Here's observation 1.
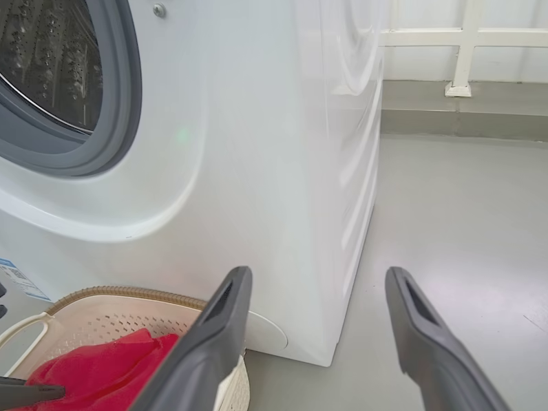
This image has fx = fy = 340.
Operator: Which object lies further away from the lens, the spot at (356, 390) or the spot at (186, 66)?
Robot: The spot at (356, 390)
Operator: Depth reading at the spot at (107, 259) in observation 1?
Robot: 42.9 centimeters
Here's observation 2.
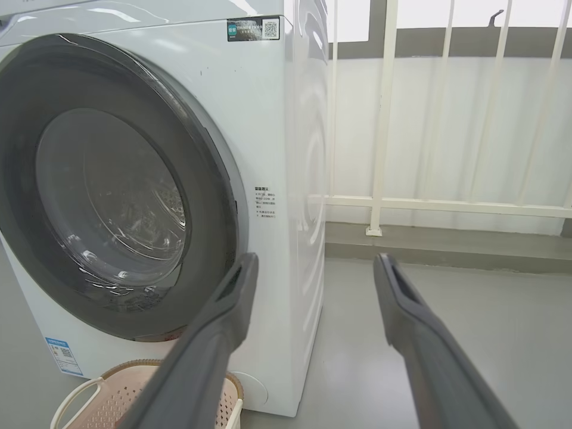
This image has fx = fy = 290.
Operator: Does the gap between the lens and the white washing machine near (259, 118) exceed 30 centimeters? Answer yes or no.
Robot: Yes
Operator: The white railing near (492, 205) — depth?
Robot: 113.2 centimeters
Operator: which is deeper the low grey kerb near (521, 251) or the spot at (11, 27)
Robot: The low grey kerb near (521, 251)
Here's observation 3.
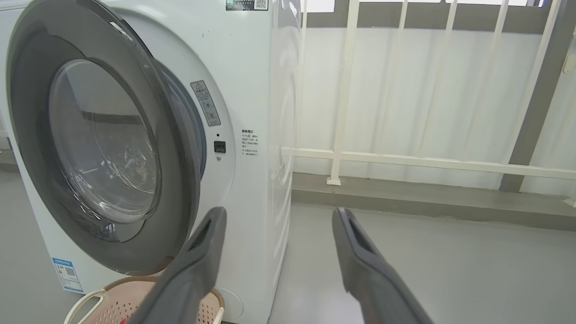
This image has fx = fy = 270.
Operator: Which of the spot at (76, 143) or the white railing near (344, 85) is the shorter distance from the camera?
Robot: The spot at (76, 143)
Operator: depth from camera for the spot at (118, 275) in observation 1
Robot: 44.7 centimeters
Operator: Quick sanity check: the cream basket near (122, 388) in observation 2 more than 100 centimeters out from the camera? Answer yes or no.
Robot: No
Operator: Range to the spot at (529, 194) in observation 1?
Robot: 67.5 centimeters
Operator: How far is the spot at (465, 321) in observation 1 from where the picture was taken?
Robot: 47.2 centimeters
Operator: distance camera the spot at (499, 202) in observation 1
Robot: 67.0 centimeters
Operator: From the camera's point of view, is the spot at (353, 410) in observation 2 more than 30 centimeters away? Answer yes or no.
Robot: Yes
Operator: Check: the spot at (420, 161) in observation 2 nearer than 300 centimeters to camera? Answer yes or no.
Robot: Yes
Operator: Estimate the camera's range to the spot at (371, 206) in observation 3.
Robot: 129.6 centimeters
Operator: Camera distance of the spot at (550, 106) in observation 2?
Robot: 103.3 centimeters
